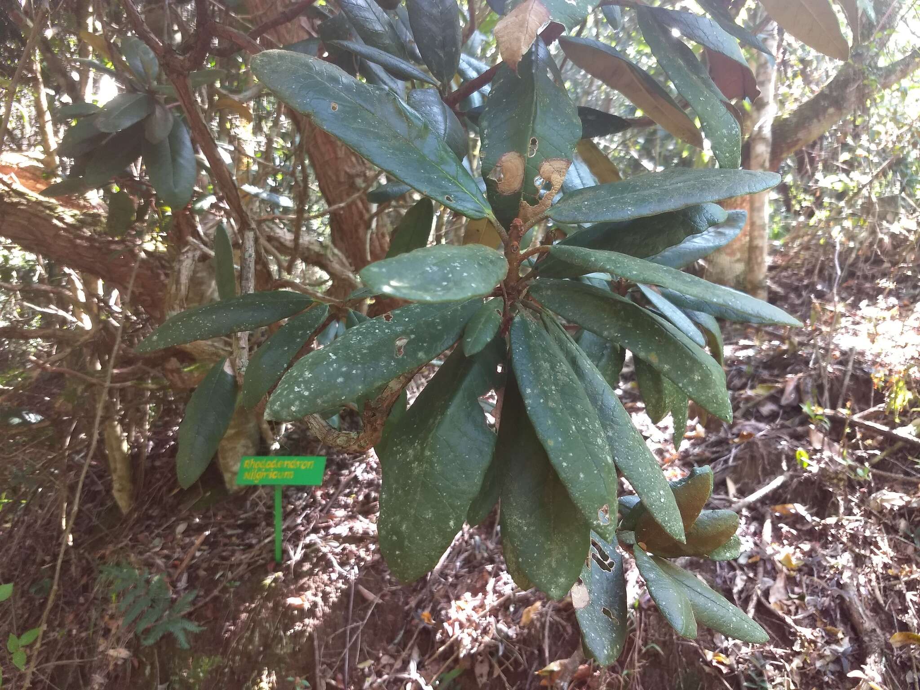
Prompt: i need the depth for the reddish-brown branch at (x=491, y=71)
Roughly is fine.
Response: 18 inches.

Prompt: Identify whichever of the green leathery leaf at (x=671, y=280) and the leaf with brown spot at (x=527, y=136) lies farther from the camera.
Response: The leaf with brown spot.

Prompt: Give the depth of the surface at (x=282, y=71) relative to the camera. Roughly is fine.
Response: 12 inches.

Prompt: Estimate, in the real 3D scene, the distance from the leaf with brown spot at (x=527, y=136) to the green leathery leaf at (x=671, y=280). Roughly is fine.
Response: 5 inches.

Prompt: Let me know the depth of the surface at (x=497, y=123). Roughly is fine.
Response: 14 inches.

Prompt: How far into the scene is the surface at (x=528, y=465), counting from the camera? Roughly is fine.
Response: 13 inches.

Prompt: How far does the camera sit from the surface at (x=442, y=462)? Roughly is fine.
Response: 12 inches.

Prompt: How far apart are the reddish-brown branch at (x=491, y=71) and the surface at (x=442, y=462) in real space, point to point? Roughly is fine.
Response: 12 inches.

